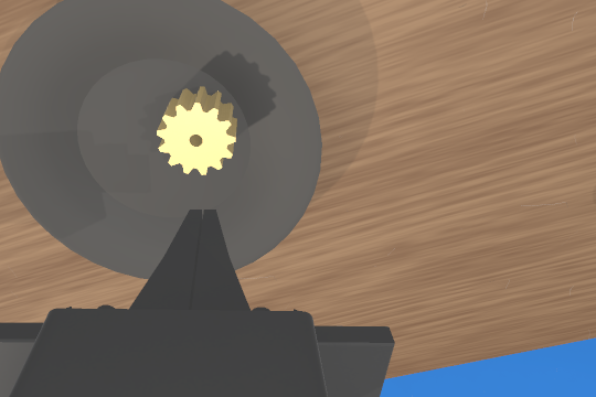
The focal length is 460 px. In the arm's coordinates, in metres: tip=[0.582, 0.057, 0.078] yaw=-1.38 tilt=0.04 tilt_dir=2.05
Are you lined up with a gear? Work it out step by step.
Gear: pixel (201, 124)
Spot straight below the gripper: (216, 144)
Offset right in the picture ~ -0.007 m
Offset up in the picture ~ 0.011 m
Picture right, in the arm's axes = (cos(yaw), sin(yaw)) = (cos(-1.38), sin(-1.38)) = (0.190, -0.982)
Picture up, in the arm's axes = (-sin(yaw), cos(yaw)) = (0.982, 0.190)
Move = offset right * picture right + offset up * picture up = -0.007 * (0.190, -0.982) + 0.011 * (0.982, 0.190) = (0.009, 0.009) m
New position = tip + move = (0.582, 0.057) + (0.009, 0.009) = (0.591, 0.066) m
Length of the move = sqrt(0.009**2 + 0.009**2) = 0.013 m
Lined up (within 0.02 m)? 0.013 < 0.02, so yes
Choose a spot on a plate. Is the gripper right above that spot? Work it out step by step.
Plate: pixel (112, 109)
Spot straight below the gripper: (216, 144)
Offset right in the picture ~ -0.056 m
Offset up in the picture ~ 0.007 m
Picture right, in the arm's axes = (cos(yaw), sin(yaw)) = (cos(-1.38), sin(-1.38)) = (0.190, -0.982)
Picture up, in the arm's axes = (-sin(yaw), cos(yaw)) = (0.982, 0.190)
Move = offset right * picture right + offset up * picture up = -0.056 * (0.190, -0.982) + 0.007 * (0.982, 0.190) = (-0.004, 0.056) m
New position = tip + move = (0.582, 0.057) + (-0.004, 0.056) = (0.578, 0.113) m
Length of the move = sqrt((-0.004)**2 + 0.056**2) = 0.056 m
Lined up (within 0.02 m)? 0.056 >= 0.02, so no
